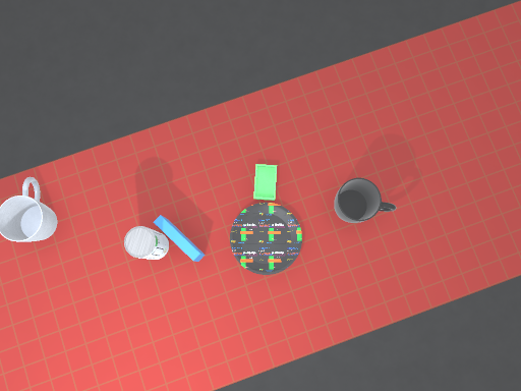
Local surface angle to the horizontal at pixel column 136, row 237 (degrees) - 0 deg
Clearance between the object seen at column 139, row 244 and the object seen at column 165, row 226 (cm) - 0.8 cm
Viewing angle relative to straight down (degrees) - 9 deg
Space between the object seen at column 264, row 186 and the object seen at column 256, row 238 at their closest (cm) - 0.6 cm
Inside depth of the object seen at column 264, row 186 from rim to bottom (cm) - 0.8 cm
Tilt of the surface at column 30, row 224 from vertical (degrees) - 90 deg
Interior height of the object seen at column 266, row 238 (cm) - 0.8 cm
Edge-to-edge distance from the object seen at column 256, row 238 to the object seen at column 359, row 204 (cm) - 7.4 cm
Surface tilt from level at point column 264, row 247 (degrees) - 0 deg
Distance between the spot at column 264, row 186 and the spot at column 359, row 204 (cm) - 19.0 cm
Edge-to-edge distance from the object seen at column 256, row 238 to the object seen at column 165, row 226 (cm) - 5.2 cm
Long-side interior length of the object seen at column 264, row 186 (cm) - 6.2 cm
